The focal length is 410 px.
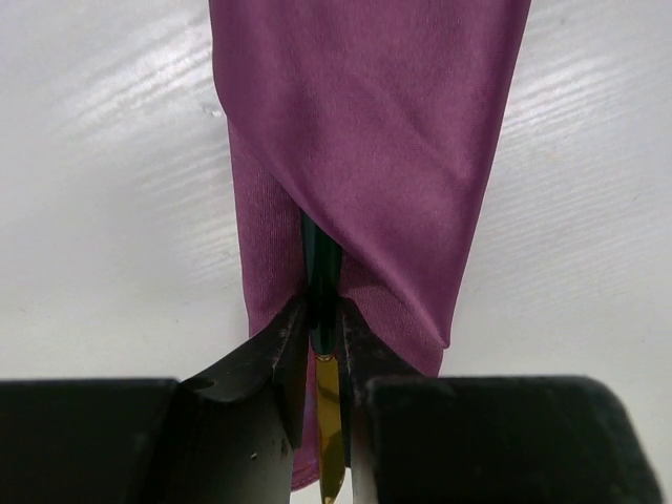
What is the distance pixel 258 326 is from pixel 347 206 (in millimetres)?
60

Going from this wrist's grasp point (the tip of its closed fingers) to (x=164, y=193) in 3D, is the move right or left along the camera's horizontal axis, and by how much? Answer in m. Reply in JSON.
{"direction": "left", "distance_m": 0.056}

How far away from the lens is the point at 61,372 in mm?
191

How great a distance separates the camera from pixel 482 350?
0.636 feet

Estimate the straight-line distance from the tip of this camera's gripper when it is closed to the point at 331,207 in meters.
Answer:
0.035

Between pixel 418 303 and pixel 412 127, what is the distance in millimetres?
66

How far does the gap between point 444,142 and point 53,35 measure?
12.1cm

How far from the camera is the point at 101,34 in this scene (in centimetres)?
11.8

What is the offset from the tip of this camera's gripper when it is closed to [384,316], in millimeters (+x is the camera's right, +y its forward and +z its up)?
(24, 14, -7)

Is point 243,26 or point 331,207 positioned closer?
point 243,26

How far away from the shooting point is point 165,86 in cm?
12.7

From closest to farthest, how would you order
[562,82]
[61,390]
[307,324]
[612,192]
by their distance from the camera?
[61,390]
[307,324]
[562,82]
[612,192]

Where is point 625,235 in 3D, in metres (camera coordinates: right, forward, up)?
(0.114, 0.162, 0.009)

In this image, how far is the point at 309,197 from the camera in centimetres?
13.4

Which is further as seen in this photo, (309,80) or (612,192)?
(612,192)

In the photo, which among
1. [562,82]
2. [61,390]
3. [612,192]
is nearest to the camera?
[61,390]

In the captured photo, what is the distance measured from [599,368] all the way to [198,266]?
19.8 centimetres

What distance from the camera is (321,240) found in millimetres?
141

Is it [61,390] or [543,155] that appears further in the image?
[543,155]

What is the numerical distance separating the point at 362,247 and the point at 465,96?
59 millimetres

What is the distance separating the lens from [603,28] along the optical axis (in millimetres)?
123

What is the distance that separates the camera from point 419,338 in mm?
170

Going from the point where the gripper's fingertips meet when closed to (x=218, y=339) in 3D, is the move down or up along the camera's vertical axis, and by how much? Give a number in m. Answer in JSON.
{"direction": "down", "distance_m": 0.021}

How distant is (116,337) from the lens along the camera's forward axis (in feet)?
0.594

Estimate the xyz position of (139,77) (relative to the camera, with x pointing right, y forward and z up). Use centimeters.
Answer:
(-6.1, 12.5, 5.6)

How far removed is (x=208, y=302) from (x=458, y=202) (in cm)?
10.8

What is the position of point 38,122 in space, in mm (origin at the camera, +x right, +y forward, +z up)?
(-97, 131, 44)
